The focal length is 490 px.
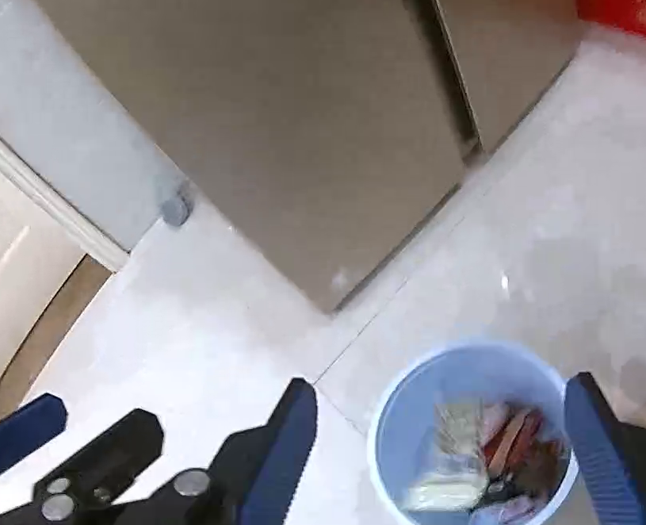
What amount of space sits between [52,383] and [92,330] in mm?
231

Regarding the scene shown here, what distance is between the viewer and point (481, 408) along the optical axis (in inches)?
25.97

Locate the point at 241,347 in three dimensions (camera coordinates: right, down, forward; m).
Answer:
(-0.179, 0.179, 1.027)

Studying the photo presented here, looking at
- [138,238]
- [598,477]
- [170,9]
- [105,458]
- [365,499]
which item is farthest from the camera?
[138,238]

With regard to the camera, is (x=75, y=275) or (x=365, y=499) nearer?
(x=365, y=499)

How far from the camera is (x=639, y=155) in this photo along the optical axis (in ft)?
2.685

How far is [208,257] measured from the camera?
1221 mm

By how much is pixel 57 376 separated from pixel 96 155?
0.655m

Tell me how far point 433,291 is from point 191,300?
0.605 metres

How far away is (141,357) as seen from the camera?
1.161 meters

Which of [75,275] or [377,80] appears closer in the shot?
[377,80]

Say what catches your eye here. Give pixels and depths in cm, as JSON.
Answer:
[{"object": "trash", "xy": [488, 464], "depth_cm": 63.1}]

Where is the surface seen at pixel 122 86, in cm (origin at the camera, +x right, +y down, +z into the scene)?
(-23.6, -19.3, 49.6)

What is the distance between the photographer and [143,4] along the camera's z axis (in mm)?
456

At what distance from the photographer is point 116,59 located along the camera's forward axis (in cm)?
47.5

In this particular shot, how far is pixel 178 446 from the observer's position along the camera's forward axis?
0.978 m

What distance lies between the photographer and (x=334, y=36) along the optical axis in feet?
2.046

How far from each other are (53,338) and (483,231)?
1346mm
